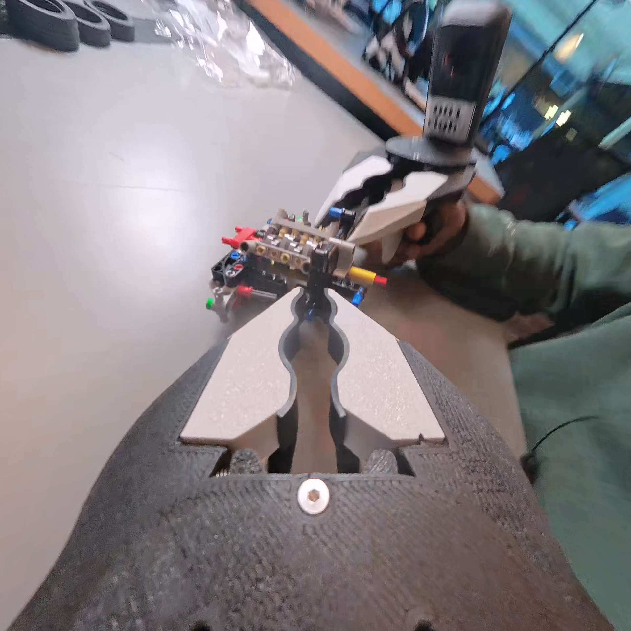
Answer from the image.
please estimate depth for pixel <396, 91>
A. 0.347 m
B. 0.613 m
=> B. 0.613 m
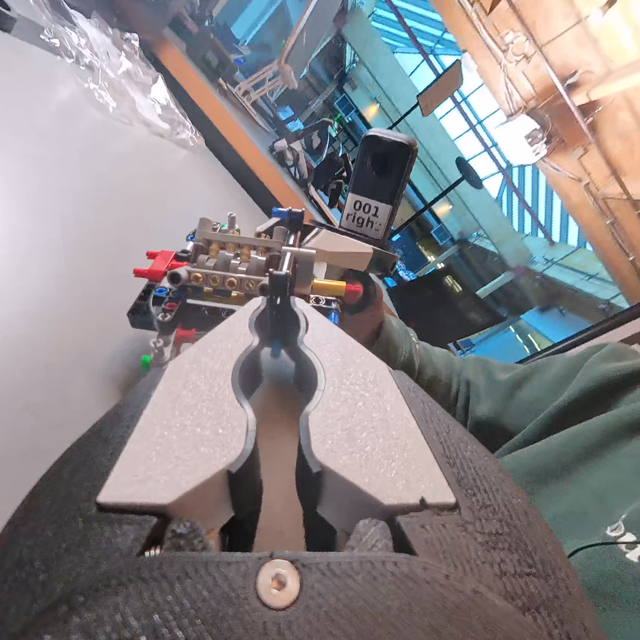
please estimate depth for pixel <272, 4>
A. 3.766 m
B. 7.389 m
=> A. 3.766 m
